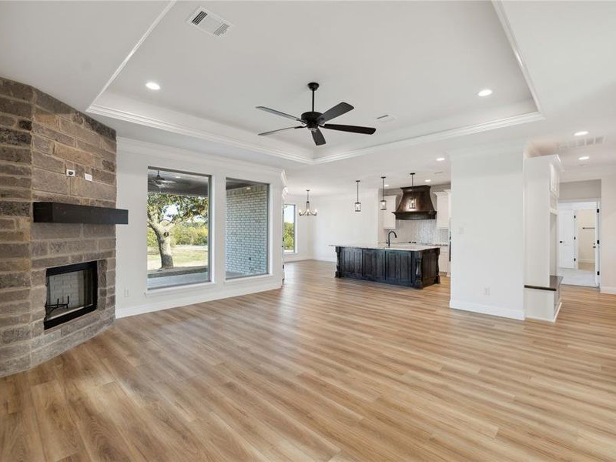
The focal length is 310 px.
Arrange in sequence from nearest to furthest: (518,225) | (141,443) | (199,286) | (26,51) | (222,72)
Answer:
(141,443) → (26,51) → (222,72) → (518,225) → (199,286)

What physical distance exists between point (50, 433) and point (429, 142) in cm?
511

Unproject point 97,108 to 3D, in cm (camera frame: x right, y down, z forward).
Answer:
(-241, -141, 366)

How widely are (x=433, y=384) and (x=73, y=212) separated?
12.7 ft

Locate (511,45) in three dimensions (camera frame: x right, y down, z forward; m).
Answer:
(1.57, -1.42, 2.38)

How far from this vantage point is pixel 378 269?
766 cm

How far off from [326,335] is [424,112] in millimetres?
3203

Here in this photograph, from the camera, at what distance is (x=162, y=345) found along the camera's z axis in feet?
11.8

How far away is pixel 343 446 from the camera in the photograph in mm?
1912

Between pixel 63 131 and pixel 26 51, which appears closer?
pixel 26 51

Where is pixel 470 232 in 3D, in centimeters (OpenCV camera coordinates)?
(263, 2, 500)

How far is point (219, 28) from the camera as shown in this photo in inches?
99.3

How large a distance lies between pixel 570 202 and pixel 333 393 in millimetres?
7889

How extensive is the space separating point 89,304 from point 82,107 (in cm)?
234

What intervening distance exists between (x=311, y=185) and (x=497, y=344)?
7.03 m

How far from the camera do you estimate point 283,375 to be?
9.34 ft

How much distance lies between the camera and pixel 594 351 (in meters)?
3.35

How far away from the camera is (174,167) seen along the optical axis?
5.31 meters

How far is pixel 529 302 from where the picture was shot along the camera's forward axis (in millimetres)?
4573

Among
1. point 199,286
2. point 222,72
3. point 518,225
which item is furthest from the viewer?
point 199,286

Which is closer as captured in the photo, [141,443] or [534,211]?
[141,443]

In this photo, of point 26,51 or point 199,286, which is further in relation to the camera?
point 199,286

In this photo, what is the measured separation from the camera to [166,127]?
429 cm
